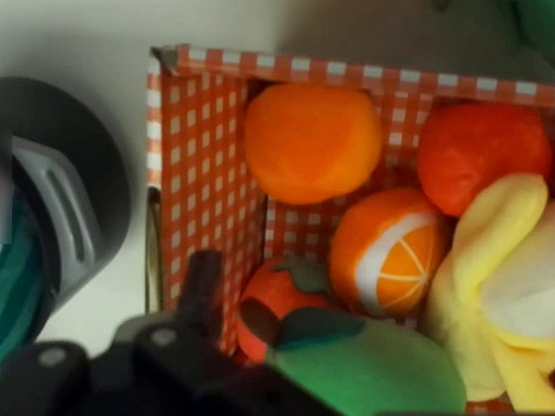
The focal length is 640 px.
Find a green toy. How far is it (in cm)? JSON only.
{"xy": [364, 363], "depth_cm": 22.4}
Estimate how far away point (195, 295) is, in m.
0.132
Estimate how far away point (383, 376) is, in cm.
22.2
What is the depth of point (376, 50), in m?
0.274
